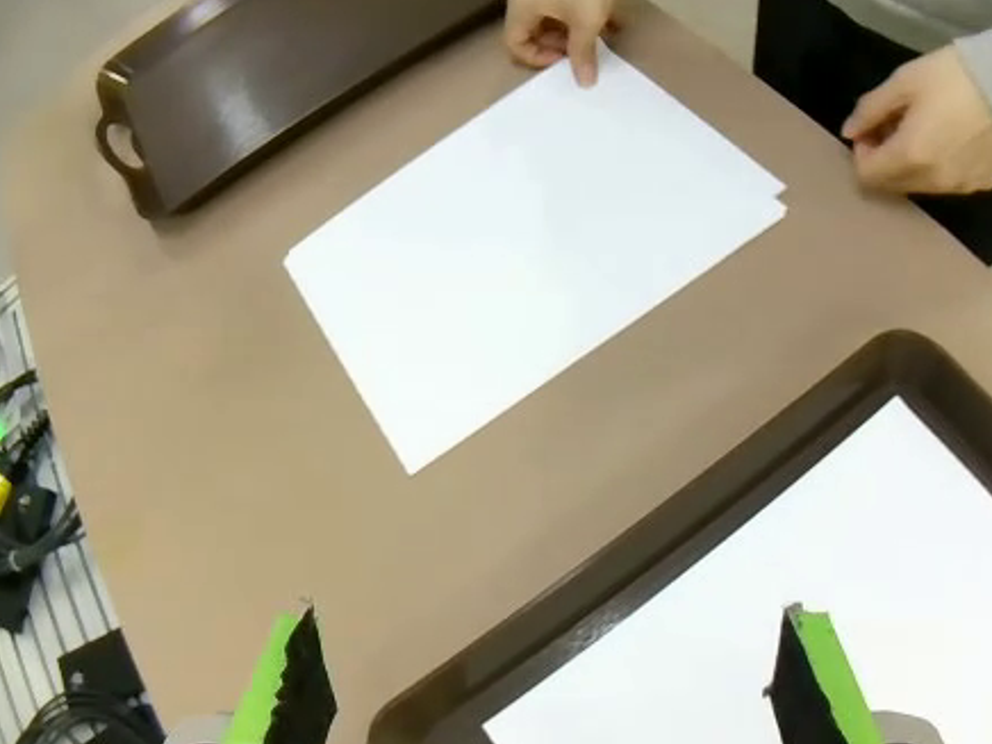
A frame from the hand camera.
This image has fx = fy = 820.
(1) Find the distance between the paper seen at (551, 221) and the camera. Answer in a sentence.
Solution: The paper seen at (551, 221) sits 55.2 cm from the camera.
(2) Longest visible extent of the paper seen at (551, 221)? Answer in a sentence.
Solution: End to end, the paper seen at (551, 221) spans about 30.4 cm.
